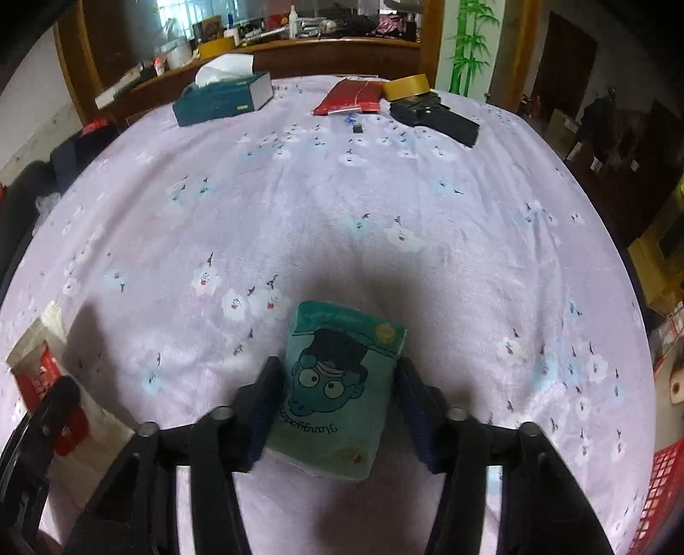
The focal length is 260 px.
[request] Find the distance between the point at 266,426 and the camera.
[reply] The camera is 85 mm from the point at 266,426.
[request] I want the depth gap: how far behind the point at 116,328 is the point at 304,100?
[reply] Approximately 171 mm.
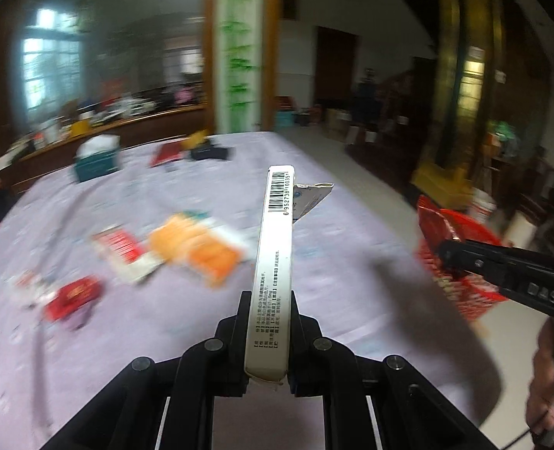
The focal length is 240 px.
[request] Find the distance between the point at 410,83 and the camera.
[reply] The camera is 2523 mm from the point at 410,83.
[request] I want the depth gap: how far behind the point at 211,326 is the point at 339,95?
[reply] Approximately 4061 mm.
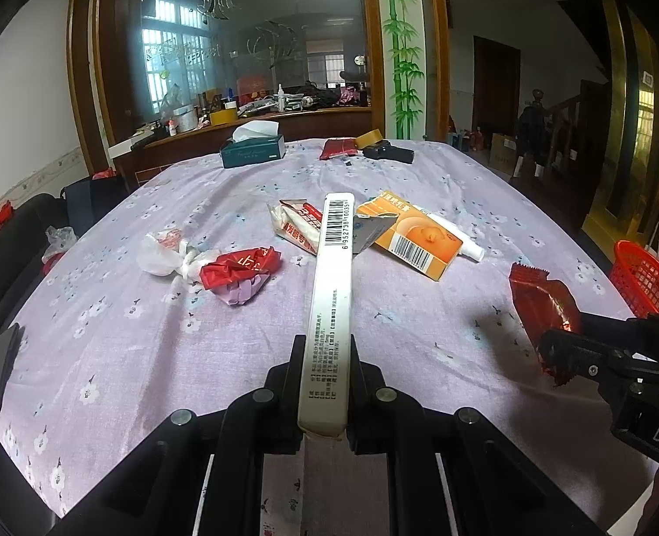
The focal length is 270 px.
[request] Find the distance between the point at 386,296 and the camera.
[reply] The camera is 223 mm from the point at 386,296.
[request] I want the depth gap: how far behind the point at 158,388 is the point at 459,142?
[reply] Approximately 3386 mm.
